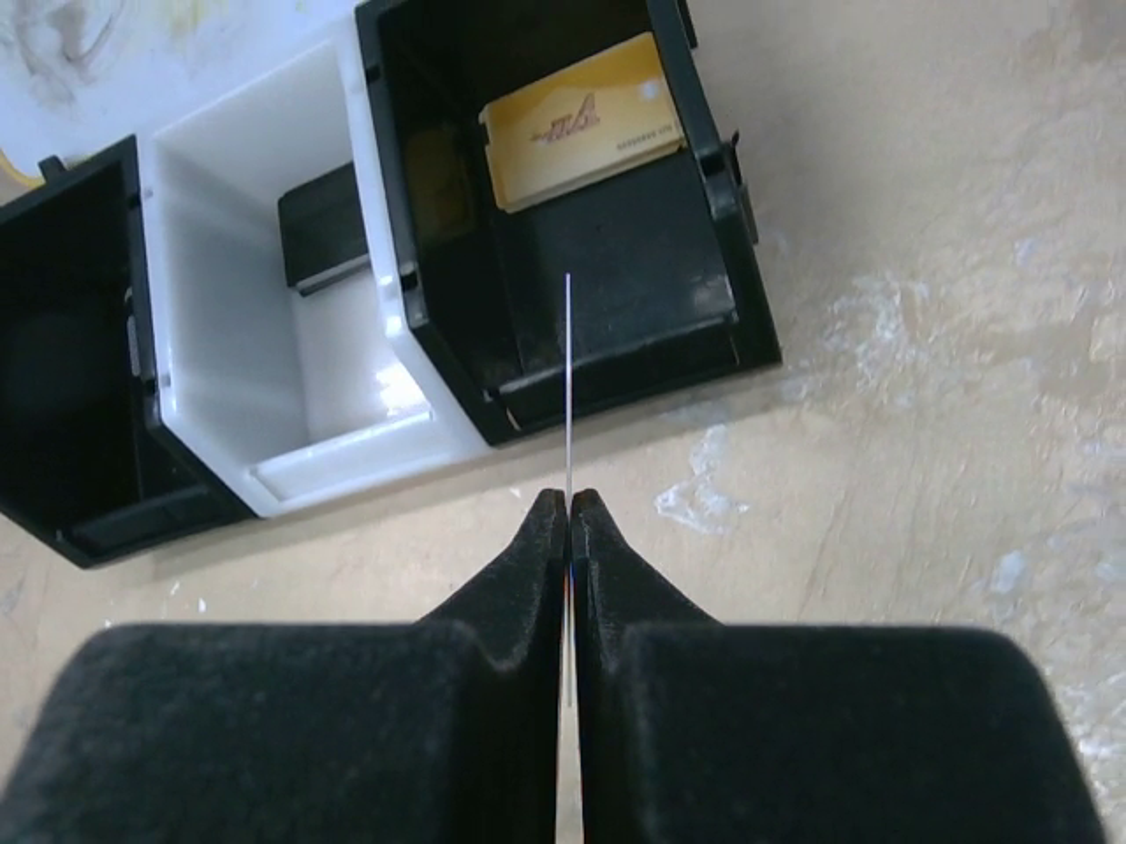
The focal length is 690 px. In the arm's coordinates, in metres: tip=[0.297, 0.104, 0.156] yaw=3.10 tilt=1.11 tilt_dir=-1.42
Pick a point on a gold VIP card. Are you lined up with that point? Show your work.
Gold VIP card: pixel (600, 118)
Going straight down, the gripper lands at: (699, 528)
Error right in the picture ≈ -0.033 m
Error up in the picture ≈ 0.182 m
Picture right, in the arm's axes = (cos(yaw), sin(yaw)) = (cos(3.10), sin(3.10)) = (-0.999, 0.042)
Picture up, in the arm's axes = (-sin(yaw), cos(yaw)) = (-0.042, -0.999)
Move = error right * picture right + error up * picture up = -0.033 * (-0.999, 0.042) + 0.182 * (-0.042, -0.999) = (0.025, -0.183) m
Target = tip + move = (0.297, 0.104) + (0.025, -0.183) = (0.322, -0.079) m
Distance to move = sqrt(0.025^2 + (-0.183)^2) = 0.185 m
Lined up (within 0.02 m)? 0.185 >= 0.02, so no
